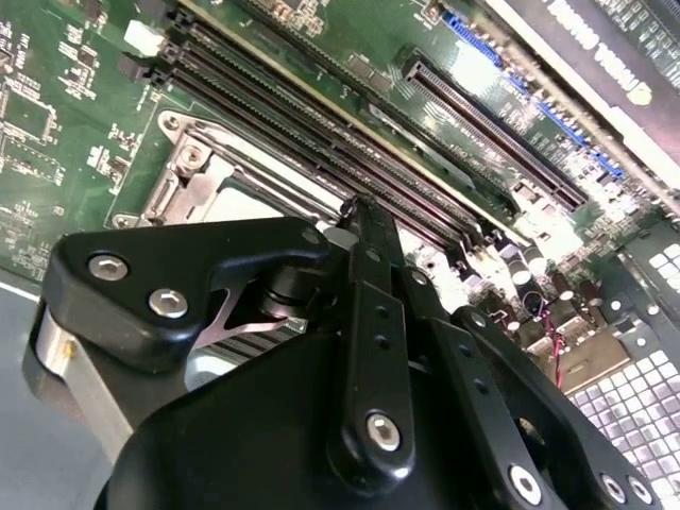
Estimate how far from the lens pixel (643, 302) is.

188 mm

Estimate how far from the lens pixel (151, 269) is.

79 mm

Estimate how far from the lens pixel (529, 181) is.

164 mm

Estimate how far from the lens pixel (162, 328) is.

69 mm

